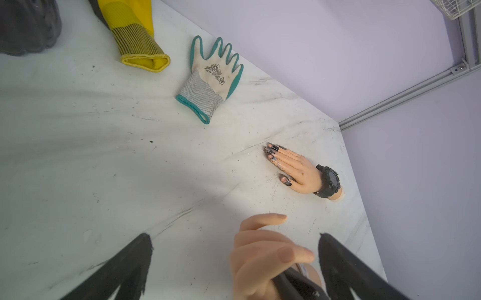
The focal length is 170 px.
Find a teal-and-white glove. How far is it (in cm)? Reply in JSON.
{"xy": [213, 81], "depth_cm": 34.0}
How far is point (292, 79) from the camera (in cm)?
56.6
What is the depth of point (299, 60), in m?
0.509
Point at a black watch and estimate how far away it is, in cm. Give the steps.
Location: (331, 184)
Endpoints: (326, 197), (329, 167)
Size in pixels = √((329 − 326)² + (197 − 167)²) = 30 px
True size ≈ 6.9 cm
Depth = focal length × true size / size in pixels = 170 × 6.9 / 30 = 39.1 cm
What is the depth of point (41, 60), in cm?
20.0
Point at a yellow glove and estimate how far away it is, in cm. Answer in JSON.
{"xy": [127, 15], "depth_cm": 25.3}
